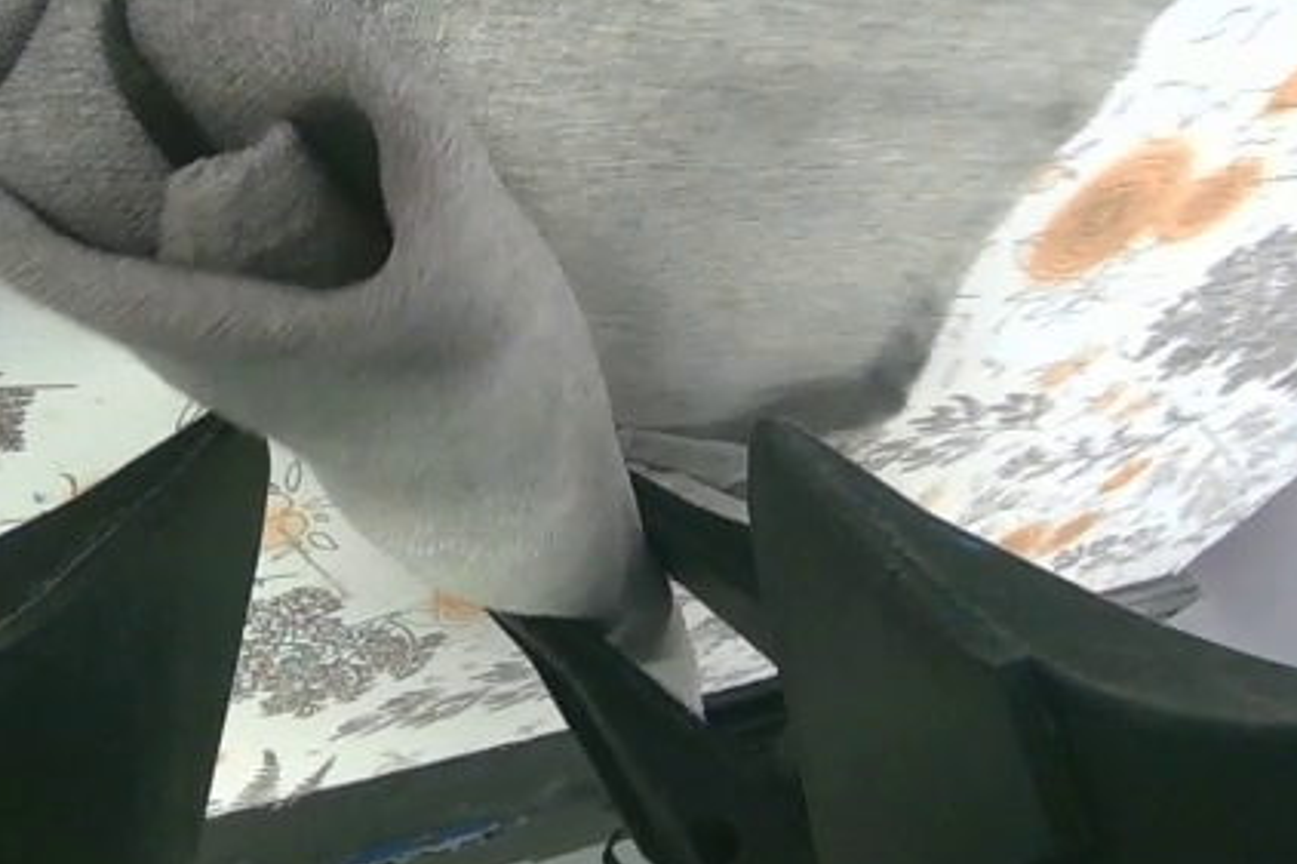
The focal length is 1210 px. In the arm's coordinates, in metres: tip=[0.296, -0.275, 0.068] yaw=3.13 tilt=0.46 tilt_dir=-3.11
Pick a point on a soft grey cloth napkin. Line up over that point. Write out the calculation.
Soft grey cloth napkin: pixel (603, 26)
Spot straight below the gripper: (476, 396)
Error right in the image ≈ 0.040 m
Error up in the image ≈ 0.017 m
Image right, in the arm's axes = (cos(yaw), sin(yaw)) = (cos(3.13), sin(3.13)) = (-1.000, 0.012)
Image up, in the arm's axes = (-sin(yaw), cos(yaw)) = (-0.012, -1.000)
Move = error right * image right + error up * image up = 0.040 * (-1.000, 0.012) + 0.017 * (-0.012, -1.000) = (-0.040, -0.017) m
Goal = tip + move = (0.296, -0.275) + (-0.040, -0.017) = (0.256, -0.292) m
Length of the move = sqrt((-0.040)^2 + (-0.017)^2) = 0.043 m
Lined up before the move (within 0.02 m)? 0.043 >= 0.02, so no
